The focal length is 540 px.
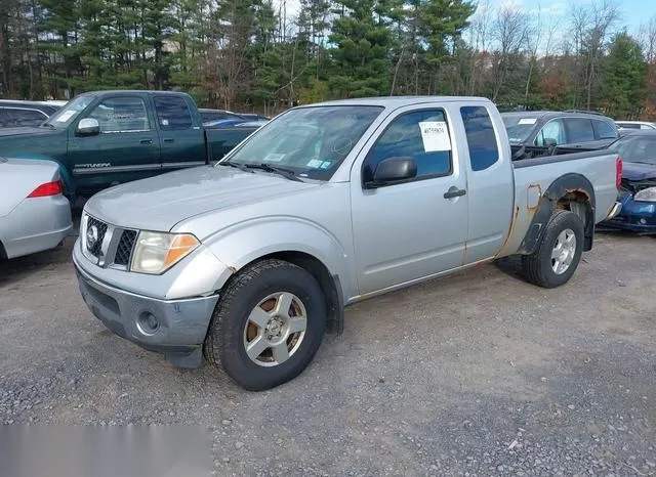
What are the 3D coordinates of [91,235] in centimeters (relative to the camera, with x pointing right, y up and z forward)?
(-150, 2, 346)

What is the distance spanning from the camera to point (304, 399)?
10.7 ft

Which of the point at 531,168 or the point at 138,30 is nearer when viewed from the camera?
the point at 531,168

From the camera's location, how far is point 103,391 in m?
3.31

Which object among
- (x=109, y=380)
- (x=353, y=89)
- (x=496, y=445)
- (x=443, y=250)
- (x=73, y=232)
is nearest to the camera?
(x=496, y=445)

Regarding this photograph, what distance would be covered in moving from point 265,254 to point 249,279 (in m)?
0.18

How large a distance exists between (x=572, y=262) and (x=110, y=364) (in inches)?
168

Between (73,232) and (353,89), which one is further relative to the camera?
(353,89)

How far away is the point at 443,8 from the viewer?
41375 mm

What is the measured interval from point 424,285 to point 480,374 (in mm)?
1804

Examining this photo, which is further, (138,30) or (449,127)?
(138,30)

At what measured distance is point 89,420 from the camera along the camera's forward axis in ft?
9.86

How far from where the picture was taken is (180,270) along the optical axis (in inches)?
114

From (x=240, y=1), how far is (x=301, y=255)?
37057mm

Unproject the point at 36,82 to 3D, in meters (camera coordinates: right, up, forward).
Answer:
(-21.47, 11.51, 40.03)

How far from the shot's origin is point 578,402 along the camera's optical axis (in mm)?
3270

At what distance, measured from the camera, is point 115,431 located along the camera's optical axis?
292cm

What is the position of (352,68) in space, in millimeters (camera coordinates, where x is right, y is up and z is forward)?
(1646, 11665, 37156)

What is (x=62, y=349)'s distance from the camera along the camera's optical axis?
3.87m

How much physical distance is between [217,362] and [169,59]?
39293 mm

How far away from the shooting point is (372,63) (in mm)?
36625

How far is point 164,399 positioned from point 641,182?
7.05 m

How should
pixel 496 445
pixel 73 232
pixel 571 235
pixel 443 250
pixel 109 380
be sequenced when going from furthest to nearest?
pixel 73 232 > pixel 571 235 > pixel 443 250 > pixel 109 380 > pixel 496 445
